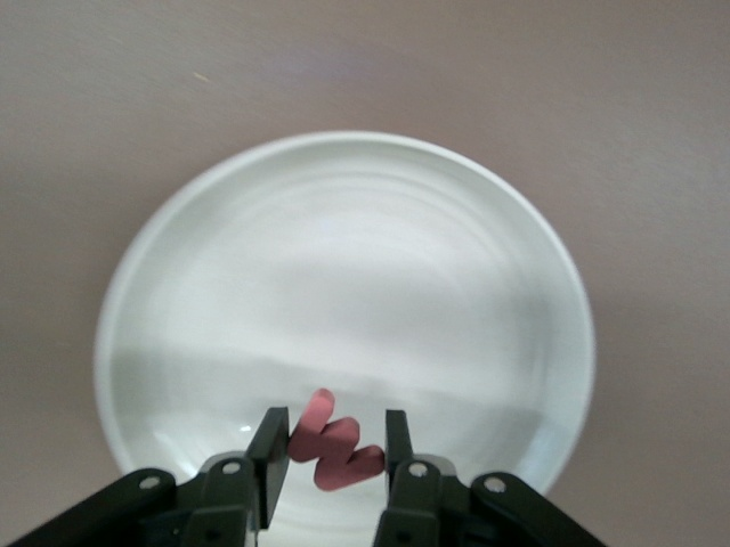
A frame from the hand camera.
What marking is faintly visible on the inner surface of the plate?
Faint concentric rings
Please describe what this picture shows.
A black two-jawed gripper has a small pink zigzag-shaped object between its jaws, above a round white plate resting on a plain brownish-grey surface.
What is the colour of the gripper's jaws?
Black
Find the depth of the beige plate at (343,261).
18.7 cm.
